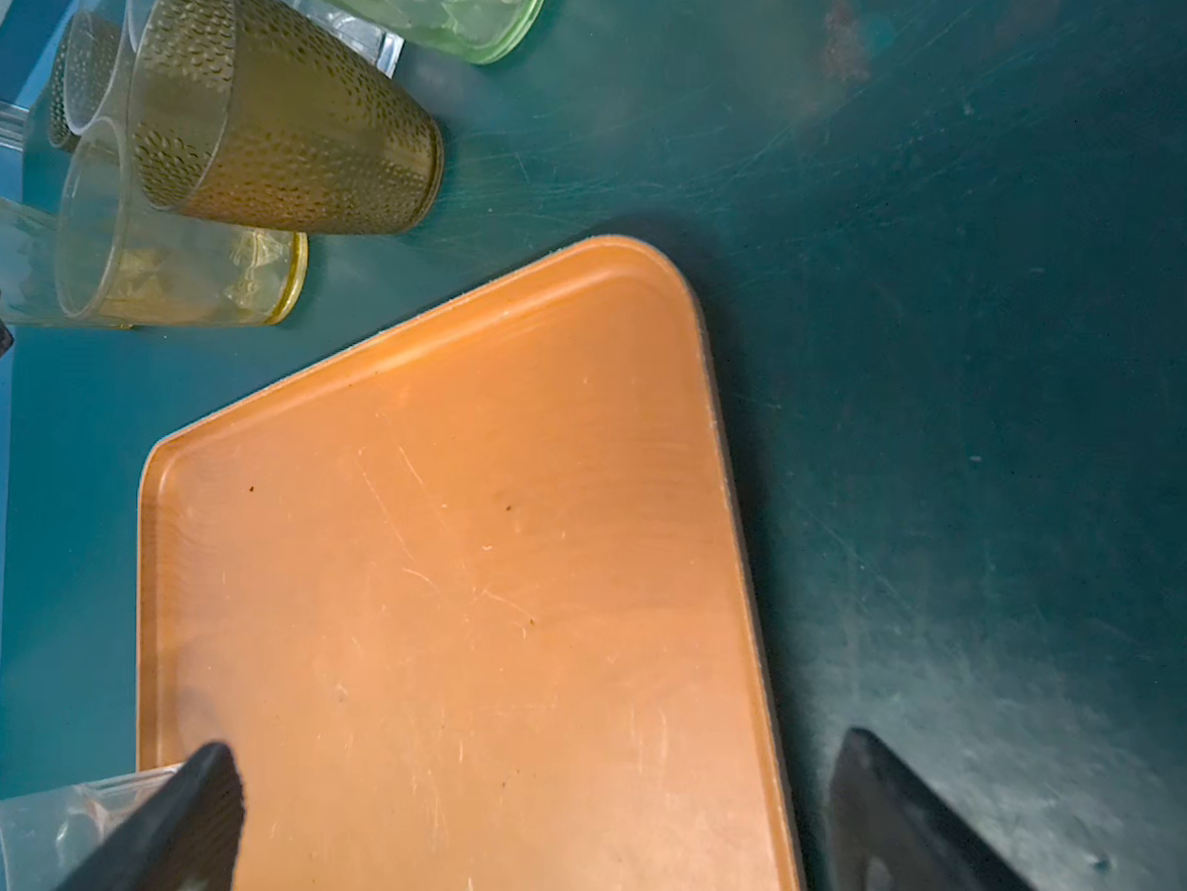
Input: If air were blown at the tall amber tumbler from the outside inward toward the photo's middle, which way would the tall amber tumbler be pushed, left or right?
Output: right
Input: Which direction of camera yaw, right or left, would take the tall amber tumbler farther from the middle of the image?
Output: right
